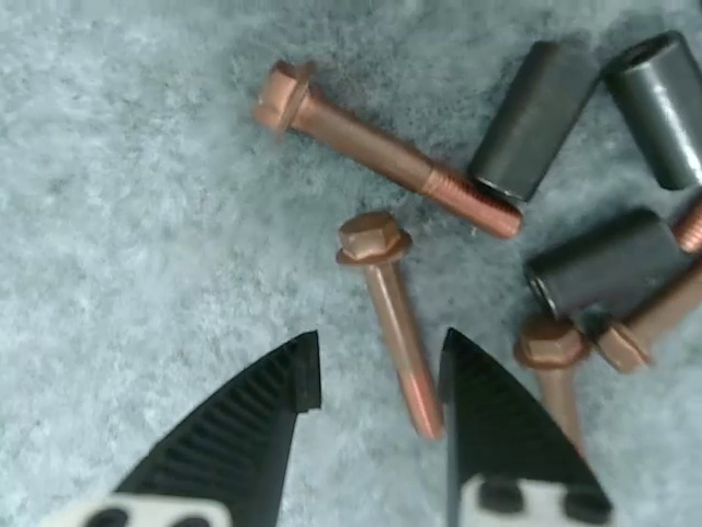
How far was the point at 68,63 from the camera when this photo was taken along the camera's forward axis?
12.6cm

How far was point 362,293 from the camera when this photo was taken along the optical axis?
0.146 metres

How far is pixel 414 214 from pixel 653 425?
10.8 centimetres

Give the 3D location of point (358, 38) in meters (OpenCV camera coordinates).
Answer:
(0.002, -0.056, 0.124)

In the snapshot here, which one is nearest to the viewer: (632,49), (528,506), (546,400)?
(528,506)

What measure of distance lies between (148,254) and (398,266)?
0.072 metres

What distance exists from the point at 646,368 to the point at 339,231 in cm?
10.7

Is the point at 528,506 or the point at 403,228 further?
the point at 403,228

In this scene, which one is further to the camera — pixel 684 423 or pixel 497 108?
pixel 684 423

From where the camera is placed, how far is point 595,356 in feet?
0.503

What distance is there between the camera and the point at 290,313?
0.487 ft

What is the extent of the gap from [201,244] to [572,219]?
0.105 meters

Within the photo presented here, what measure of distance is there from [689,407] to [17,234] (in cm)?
21.2

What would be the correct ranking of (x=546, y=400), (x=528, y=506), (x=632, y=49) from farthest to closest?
(x=546, y=400) → (x=632, y=49) → (x=528, y=506)

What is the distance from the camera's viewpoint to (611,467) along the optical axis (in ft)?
0.552

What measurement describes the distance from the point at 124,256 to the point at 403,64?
0.307ft

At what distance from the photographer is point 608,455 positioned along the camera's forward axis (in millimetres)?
166

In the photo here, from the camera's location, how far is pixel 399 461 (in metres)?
0.167

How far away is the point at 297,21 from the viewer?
4.83 inches

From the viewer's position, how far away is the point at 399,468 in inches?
6.62

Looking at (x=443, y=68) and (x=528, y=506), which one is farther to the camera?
(x=443, y=68)

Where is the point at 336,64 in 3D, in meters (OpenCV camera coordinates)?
(-0.003, -0.050, 0.126)

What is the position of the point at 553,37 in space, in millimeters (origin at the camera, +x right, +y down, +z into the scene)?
(51, -56, 124)
